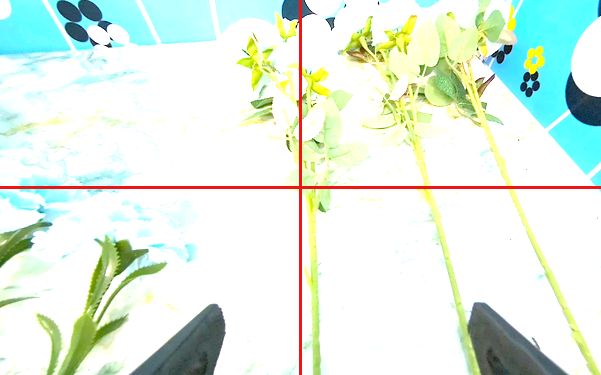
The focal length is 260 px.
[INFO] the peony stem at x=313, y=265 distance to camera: 0.17 m
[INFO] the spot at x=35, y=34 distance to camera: 0.41 m
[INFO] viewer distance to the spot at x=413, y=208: 0.20 m
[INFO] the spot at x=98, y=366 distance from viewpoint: 0.17 m
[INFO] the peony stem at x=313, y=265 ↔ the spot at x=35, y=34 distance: 0.51 m
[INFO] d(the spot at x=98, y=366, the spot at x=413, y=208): 0.22 m
